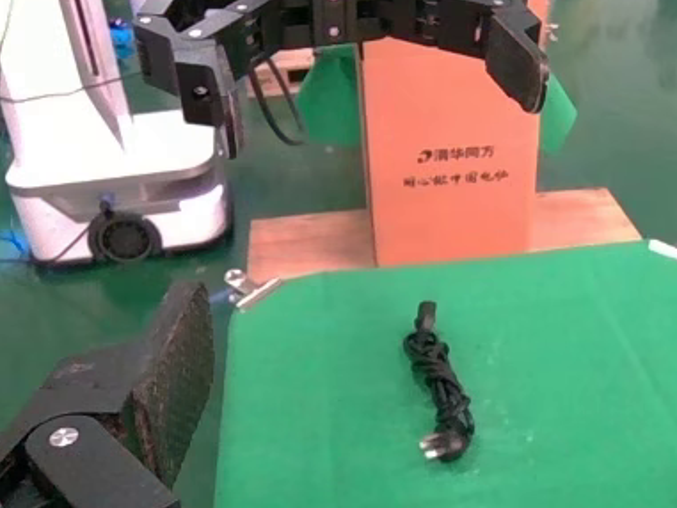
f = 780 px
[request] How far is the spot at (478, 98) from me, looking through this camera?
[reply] Close to 1.527 m.
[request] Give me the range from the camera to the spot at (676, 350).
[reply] Looks like 0.788 m.
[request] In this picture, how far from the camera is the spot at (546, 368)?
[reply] Looks like 0.786 m.
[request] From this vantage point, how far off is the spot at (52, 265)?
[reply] It's roughly 2.182 m from the lens.
